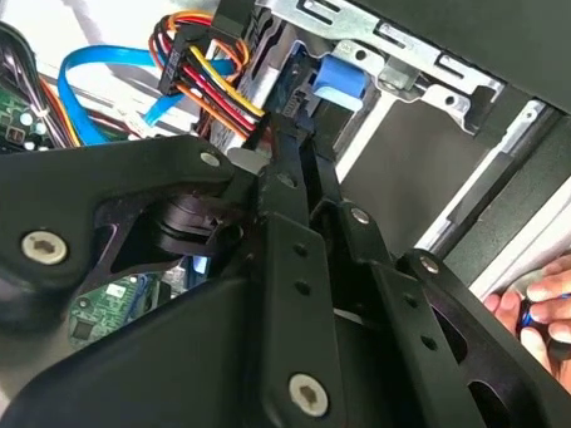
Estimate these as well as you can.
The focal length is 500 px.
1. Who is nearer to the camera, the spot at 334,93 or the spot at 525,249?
spot at 334,93
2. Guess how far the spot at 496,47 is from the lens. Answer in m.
0.145
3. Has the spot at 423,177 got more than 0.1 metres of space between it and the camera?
yes
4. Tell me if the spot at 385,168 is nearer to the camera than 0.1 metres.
no
